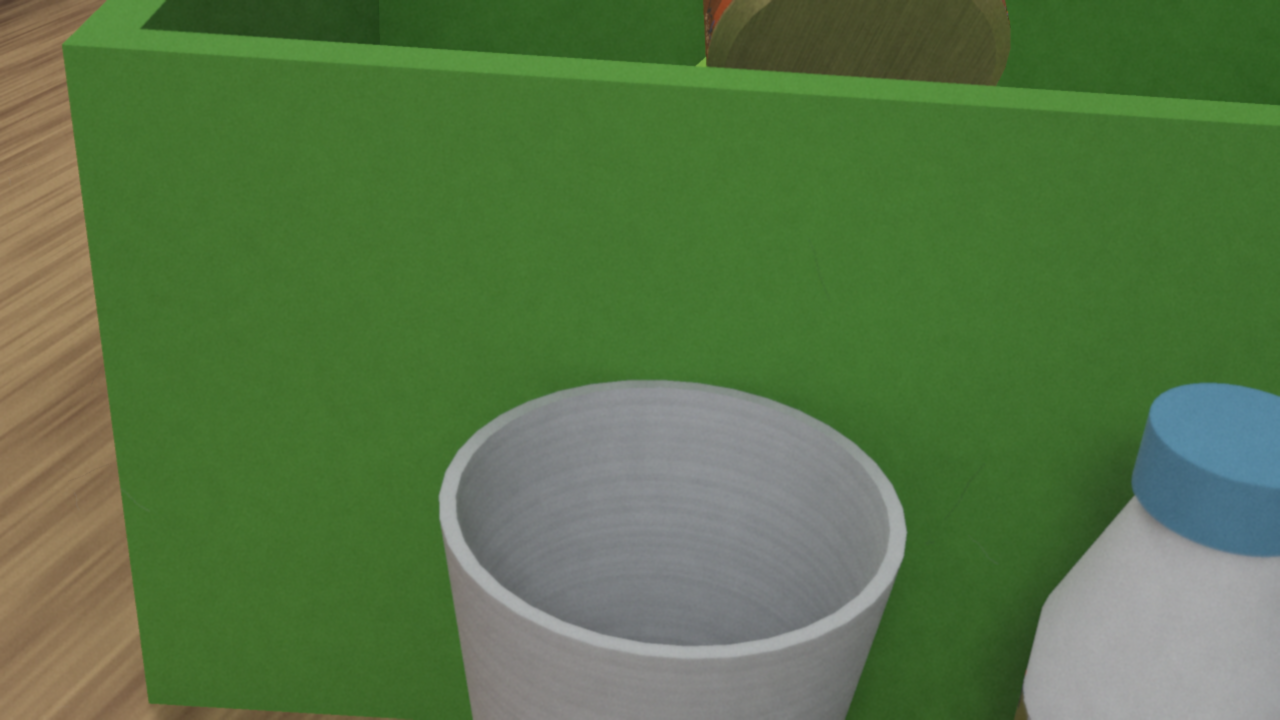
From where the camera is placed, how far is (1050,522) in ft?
1.156

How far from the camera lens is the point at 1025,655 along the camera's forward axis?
372mm

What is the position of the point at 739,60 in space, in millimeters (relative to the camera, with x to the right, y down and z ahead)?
(24, -72, 376)

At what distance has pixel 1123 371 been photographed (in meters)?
0.332

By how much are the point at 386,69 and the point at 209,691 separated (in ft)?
0.560

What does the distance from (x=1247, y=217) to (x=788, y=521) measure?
11.2 cm

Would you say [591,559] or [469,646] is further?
[591,559]

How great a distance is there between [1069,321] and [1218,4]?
0.314 metres

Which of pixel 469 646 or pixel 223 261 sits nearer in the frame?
pixel 469 646

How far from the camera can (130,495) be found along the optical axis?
354mm

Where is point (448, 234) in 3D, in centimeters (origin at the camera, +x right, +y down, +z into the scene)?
(-3.9, -2.6, 31.9)

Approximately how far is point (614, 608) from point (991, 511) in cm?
8.8

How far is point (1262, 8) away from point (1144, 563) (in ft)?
1.320

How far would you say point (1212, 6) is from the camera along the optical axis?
1.917ft

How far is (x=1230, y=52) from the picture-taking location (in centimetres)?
59.3

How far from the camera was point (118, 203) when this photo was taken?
317 mm

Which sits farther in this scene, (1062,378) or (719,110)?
(1062,378)

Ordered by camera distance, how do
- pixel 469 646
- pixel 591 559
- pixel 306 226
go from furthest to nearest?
pixel 591 559
pixel 306 226
pixel 469 646

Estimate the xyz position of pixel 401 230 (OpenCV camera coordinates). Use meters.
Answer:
(-0.049, -0.026, 0.318)

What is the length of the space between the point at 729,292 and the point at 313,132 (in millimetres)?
90

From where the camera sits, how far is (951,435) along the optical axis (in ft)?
1.119

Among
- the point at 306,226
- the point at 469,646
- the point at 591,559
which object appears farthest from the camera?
the point at 591,559

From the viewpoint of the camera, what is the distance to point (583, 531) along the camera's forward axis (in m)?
0.341
